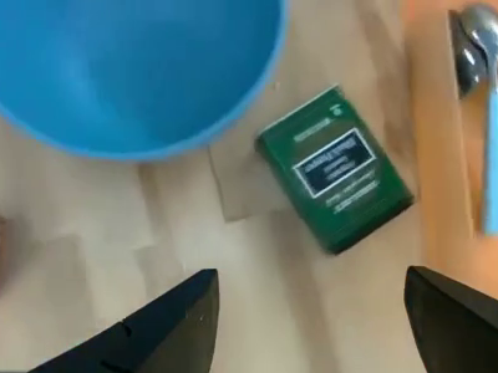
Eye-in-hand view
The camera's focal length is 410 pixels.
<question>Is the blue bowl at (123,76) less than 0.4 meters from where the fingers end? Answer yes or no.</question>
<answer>yes</answer>
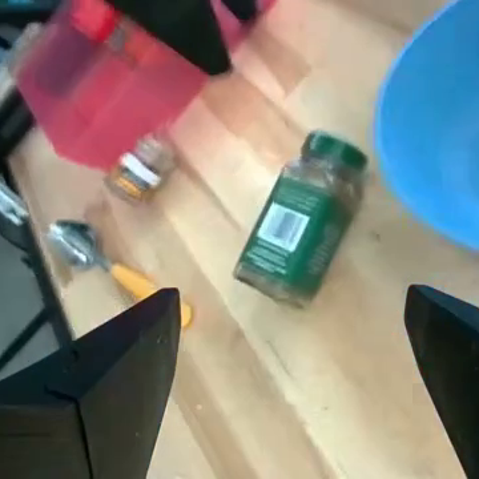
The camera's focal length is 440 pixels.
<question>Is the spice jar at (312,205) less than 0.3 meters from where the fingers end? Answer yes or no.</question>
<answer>yes</answer>
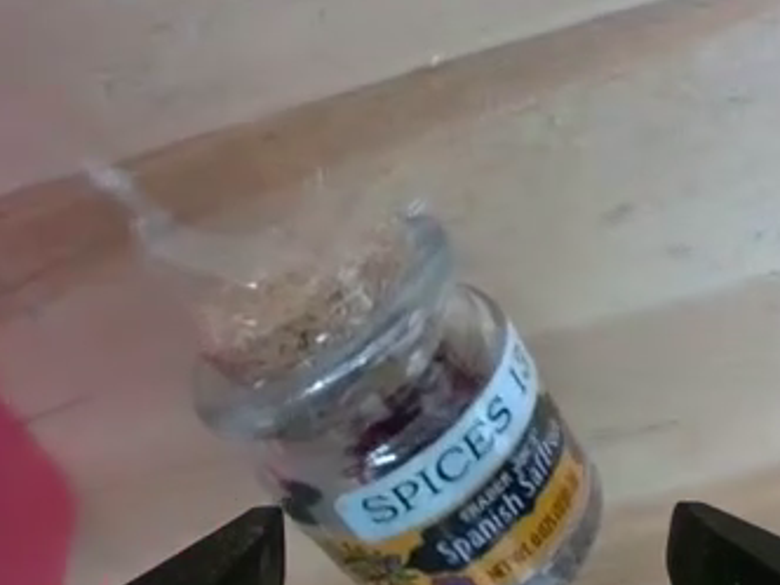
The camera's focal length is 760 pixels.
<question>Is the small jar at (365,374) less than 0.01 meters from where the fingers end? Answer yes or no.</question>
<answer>no</answer>
